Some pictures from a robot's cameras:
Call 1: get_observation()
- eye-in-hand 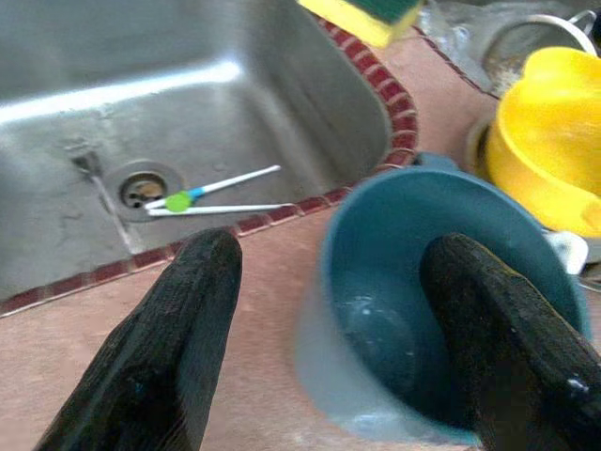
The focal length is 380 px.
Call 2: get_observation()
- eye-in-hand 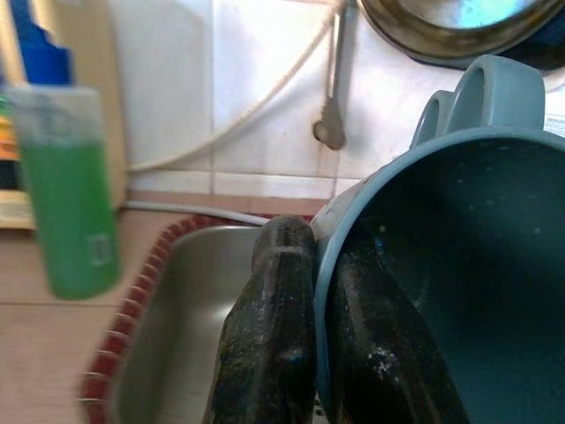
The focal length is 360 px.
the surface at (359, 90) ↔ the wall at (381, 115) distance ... 50 millimetres
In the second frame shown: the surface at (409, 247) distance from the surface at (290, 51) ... 396 millimetres
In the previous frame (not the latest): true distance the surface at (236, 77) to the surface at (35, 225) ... 289 millimetres
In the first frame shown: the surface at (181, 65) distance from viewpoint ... 469 millimetres
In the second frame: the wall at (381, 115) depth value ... 516 millimetres
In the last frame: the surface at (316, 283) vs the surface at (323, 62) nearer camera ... The surface at (316, 283)
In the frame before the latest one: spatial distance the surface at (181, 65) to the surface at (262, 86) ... 103 millimetres
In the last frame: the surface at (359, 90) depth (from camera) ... 499 millimetres
